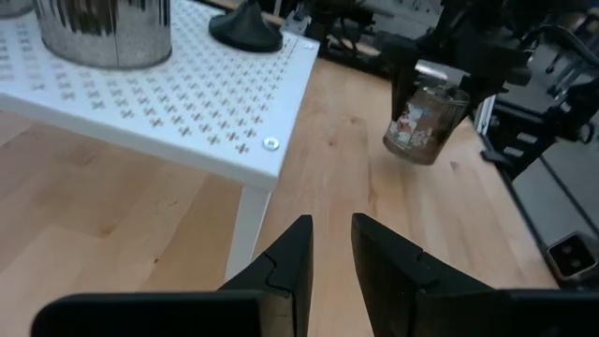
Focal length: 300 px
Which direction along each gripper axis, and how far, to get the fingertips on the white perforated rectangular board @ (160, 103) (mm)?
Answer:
92 millimeters to the left, 33 millimeters up, 81 millimeters forward
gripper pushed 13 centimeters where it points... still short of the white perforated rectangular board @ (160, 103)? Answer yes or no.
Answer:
No
